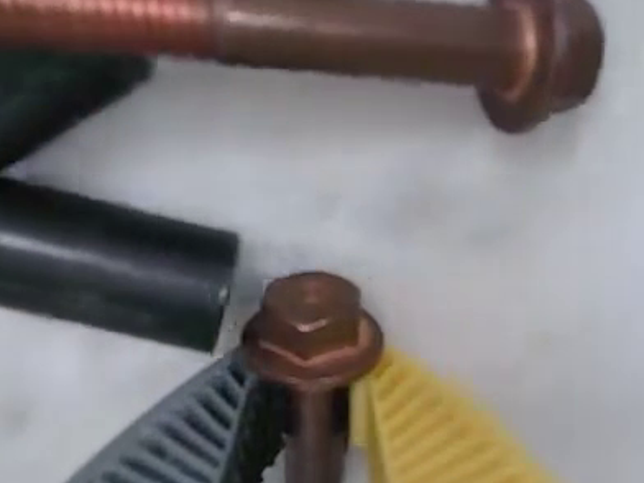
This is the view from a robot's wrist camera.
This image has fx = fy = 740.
Need depth of the held bolt at (x=311, y=327) from the camera. (Unit: meters) Round it.
Answer: 0.11 m
What's the range from the camera to the loose bolt at (x=245, y=15) in meters? Round it.
Answer: 0.10 m
Give me the direct distance from the spot at pixel (x=335, y=339) to the spot at pixel (x=559, y=411). (Unit: meters) Round it.
Answer: 0.05 m
camera distance: the spot at pixel (x=559, y=411) less than the spot at pixel (x=335, y=339)?
Answer: No
Is the spot at pixel (x=441, y=153) or is the spot at pixel (x=23, y=340) the farther one from the camera?
Answer: The spot at pixel (x=23, y=340)
How much distance separates the camera from the spot at pixel (x=347, y=340) in meters? Round it.
Answer: 0.11 m
